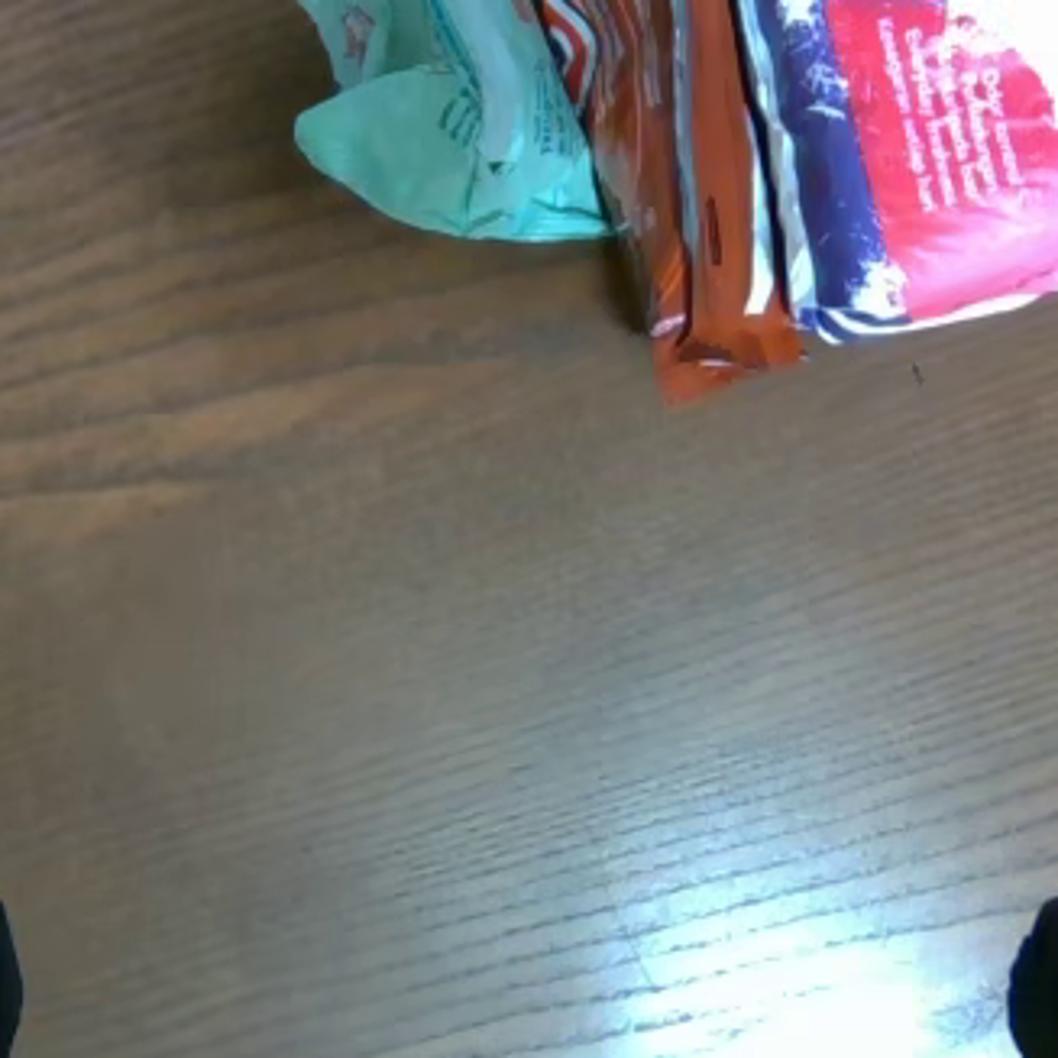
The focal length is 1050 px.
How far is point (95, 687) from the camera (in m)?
0.277
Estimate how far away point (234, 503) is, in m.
0.272
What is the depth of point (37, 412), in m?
0.274
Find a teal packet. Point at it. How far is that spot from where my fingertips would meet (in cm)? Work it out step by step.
Where the fingertips would meet: at (493, 955), depth ≈ 9.5 cm
Teal packet: at (444, 134), depth ≈ 22.4 cm
Ahead = object depth − fingertip depth = 22.4 − 9.5 = 12.9 cm
Right of the fingertips ≈ -1.2 cm
Down from the fingertips ≈ -13.0 cm
Distance = √(ahead² + right² + down²) = √(12.9² + (-1.2)² + (-13.0)²) = 18.4 cm
